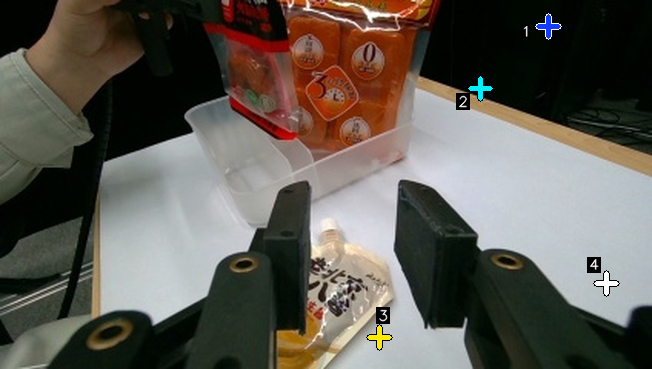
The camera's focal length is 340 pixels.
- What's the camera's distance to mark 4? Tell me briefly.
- Estimated at 0.246 meters.
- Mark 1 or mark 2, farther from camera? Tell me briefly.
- It would be mark 2.
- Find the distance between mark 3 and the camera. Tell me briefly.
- Close to 0.235 meters.
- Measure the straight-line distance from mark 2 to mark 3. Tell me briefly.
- roughly 1.582 meters
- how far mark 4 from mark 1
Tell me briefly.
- It comes to 1.442 meters.
